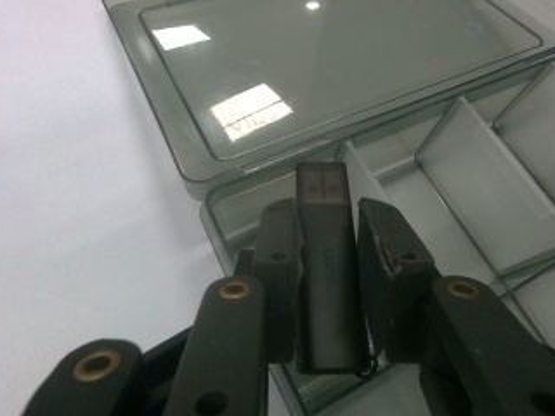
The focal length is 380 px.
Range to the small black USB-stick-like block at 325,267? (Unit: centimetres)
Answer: 9.2 centimetres.
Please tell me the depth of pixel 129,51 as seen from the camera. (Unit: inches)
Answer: 7.2 inches.
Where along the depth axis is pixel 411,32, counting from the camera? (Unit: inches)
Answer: 8.1 inches.
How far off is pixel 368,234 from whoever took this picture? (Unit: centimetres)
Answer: 8.6 centimetres.
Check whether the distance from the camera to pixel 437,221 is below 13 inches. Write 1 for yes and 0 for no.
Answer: 1
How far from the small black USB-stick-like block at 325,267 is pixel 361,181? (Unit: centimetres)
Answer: 2.7 centimetres.
